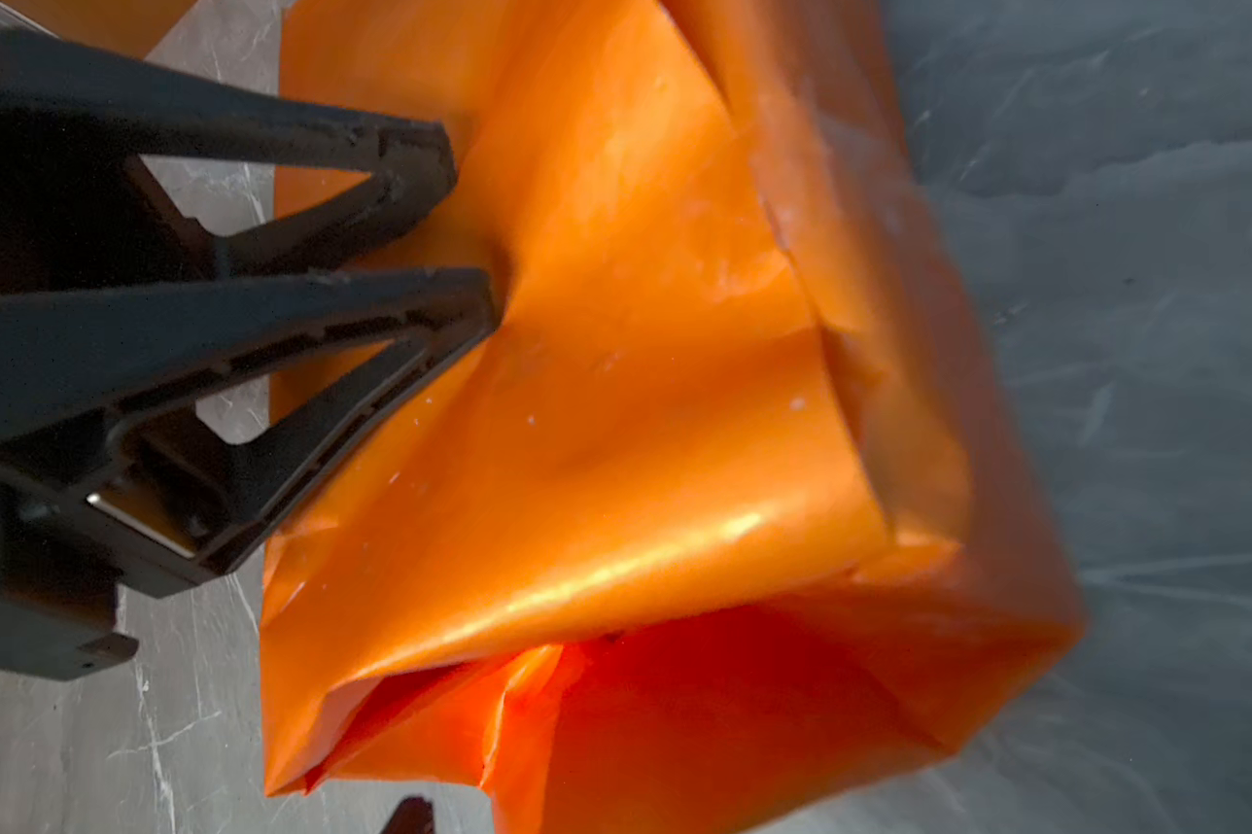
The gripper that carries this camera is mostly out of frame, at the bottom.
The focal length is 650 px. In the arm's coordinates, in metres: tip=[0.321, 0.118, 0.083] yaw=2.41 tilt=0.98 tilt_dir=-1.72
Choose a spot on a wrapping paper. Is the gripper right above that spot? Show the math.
Wrapping paper: pixel (676, 580)
Spot straight below the gripper: (746, 778)
Error right in the image: about 0.027 m, ignoring height (the point only appears left of the landing spot because of the viewpoint)
Error up in the image: about 0.031 m
Image right, in the arm's axes = (cos(yaw), sin(yaw)) = (cos(2.41), sin(2.41)) = (-0.744, 0.668)
Image up, in the arm's axes = (-sin(yaw), cos(yaw)) = (-0.668, -0.744)
Move = error right * image right + error up * image up = 0.027 * (-0.744, 0.668) + 0.031 * (-0.668, -0.744) = (-0.041, -0.005) m
Goal = tip + move = (0.321, 0.118) + (-0.041, -0.005) = (0.280, 0.113) m
Length of the move = sqrt((-0.041)^2 + (-0.005)^2) = 0.041 m
Lined up (within 0.02 m)? 0.041 >= 0.02, so no
